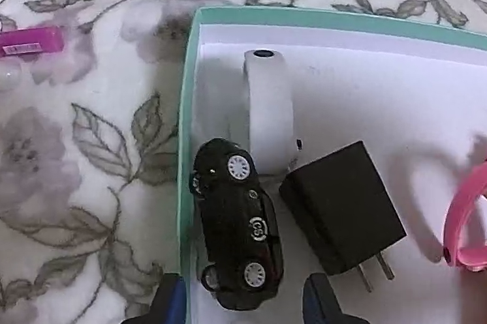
The real width of the black toy car is roughly 3.1 cm.
The distance between the lens and the black toy car is 16.2 cm.
The distance from the black toy car near x=241, y=230 to the purple tube near x=41, y=39 is 17.0 cm.
The purple tube lies at roughly 21.3 cm from the camera.
The maximum extent of the black toy car is roughly 7.2 cm.
